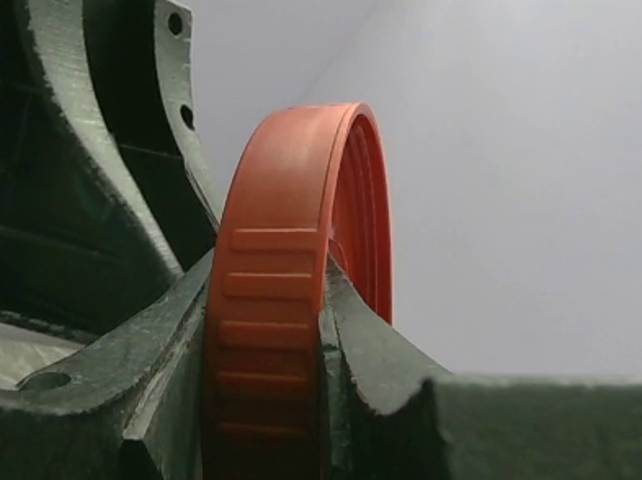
- Say which is nearer to the lens: the spot at 557,415 or the spot at 548,356. Answer in a sentence.
- The spot at 557,415 is closest.
- How far away does the spot at 507,217 sit from the point where this was shot? Answer in a sentence.
- It's 739 mm away.
- Compute the depth of the spot at 525,245 in camera coordinates. Answer in a sentence.
- The camera is 721 mm from the spot at 525,245.
- The spot at 95,294 vs the spot at 404,350: how much deeper into the scene is the first? Tell me briefly.
- Roughly 78 mm farther from the camera.
- What's the as-the-crow-flies distance from the spot at 525,245 to the spot at 548,356? Tell me briefly.
- Straight line: 120 mm.
- Looking at this photo, what's the depth of the spot at 585,270? Tell me briefly.
- Looks like 679 mm.
